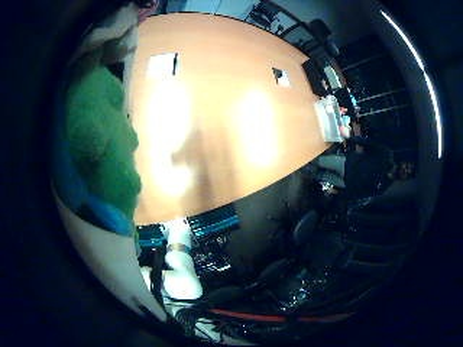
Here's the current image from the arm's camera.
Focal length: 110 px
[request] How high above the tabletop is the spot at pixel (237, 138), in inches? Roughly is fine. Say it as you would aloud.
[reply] Zero inches.
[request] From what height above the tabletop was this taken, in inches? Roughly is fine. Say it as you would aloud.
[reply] Eighteen inches.
